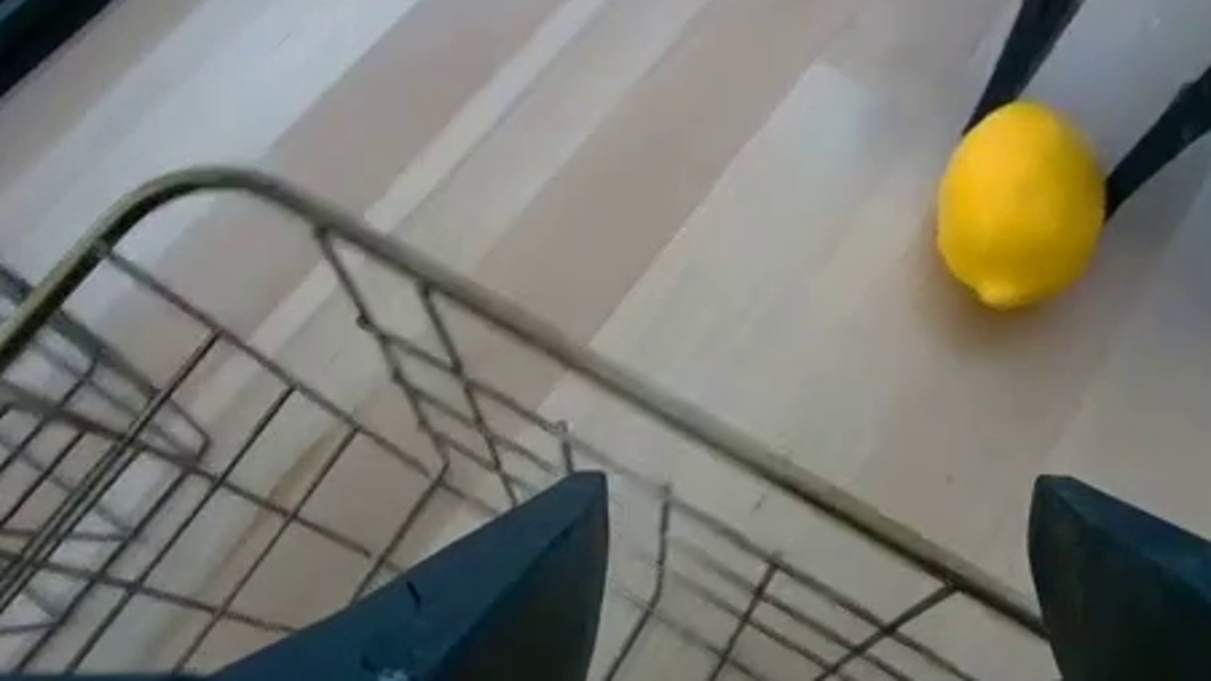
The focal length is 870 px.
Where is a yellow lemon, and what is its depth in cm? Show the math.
Pixel: (1024, 183)
Endpoints: (953, 273), (1084, 142)
Span in the image = √((1084 − 953)² + (273 − 142)²) = 185 px
Actual span ≈ 5.4 cm
Depth = focal length × actual span / span in the image = 870 × 5.4 / 185 = 25.4 cm
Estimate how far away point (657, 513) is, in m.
0.267
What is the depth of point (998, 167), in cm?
25.6
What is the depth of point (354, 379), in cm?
28.1
